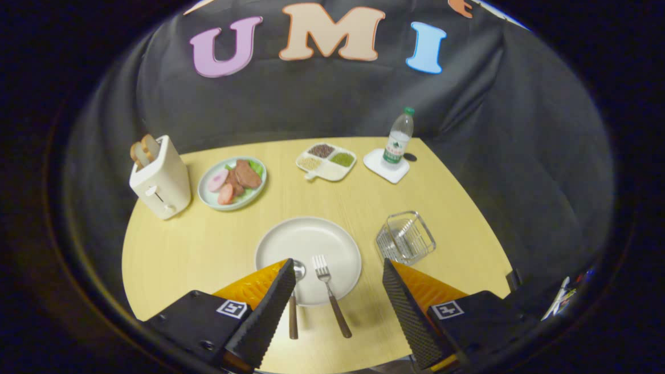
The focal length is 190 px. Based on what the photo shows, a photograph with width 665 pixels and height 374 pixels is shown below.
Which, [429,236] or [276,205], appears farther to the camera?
[276,205]

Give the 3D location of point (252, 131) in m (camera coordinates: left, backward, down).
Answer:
(0.335, -0.700, -0.263)

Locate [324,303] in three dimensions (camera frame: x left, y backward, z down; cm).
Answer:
(1.8, -25.7, 22.3)

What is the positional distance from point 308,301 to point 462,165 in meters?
1.170

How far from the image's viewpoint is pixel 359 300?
0.919ft

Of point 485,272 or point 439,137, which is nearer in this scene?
point 485,272

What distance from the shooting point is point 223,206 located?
39.1cm

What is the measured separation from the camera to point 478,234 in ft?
1.297

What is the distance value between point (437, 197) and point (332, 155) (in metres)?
0.365

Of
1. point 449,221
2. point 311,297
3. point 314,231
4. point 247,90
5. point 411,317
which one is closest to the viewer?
point 411,317

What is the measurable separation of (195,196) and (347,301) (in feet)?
1.613

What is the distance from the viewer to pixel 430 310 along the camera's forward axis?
58mm

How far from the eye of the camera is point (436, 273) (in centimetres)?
31.5

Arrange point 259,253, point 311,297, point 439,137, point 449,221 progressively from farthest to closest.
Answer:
1. point 439,137
2. point 449,221
3. point 259,253
4. point 311,297

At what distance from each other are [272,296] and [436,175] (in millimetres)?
672

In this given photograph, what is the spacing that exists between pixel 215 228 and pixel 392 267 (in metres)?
0.406

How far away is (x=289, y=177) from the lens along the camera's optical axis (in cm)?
52.0

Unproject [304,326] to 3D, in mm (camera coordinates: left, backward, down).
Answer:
(56, -232, 276)

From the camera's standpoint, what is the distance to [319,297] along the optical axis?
271 mm

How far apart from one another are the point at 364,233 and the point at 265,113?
614 millimetres

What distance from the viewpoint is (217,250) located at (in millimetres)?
328

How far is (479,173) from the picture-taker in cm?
83.9
